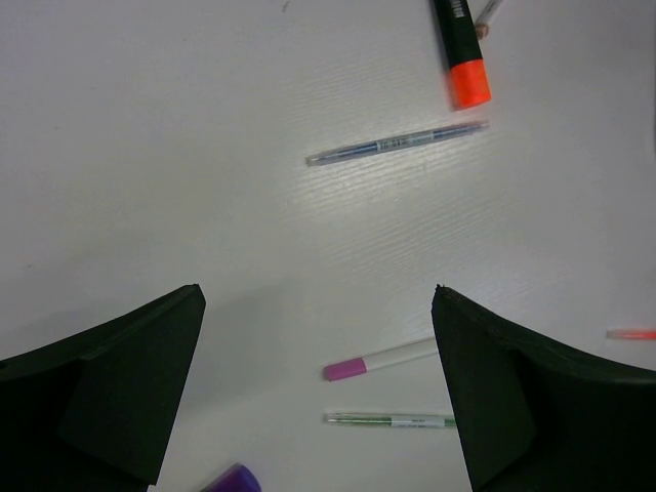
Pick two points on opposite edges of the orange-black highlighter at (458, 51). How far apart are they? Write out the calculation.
Physical span ≈ 2.6 cm
Endpoints: (446, 54), (479, 48)
Span in the image = √((479 - 446)² + (54 - 48)²) = 34 px
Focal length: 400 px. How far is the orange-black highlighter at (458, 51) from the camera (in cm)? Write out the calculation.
Distance = focal length · physical span / span in the image = 400 · 2.6 / 34 = 30.6 cm
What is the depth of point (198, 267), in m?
0.292
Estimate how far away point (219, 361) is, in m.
0.299
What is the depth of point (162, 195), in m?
0.284
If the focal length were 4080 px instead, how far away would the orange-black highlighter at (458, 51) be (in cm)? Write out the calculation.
Distance = focal length · physical span / span in the image = 4080 · 2.6 / 34 = 312.0 cm
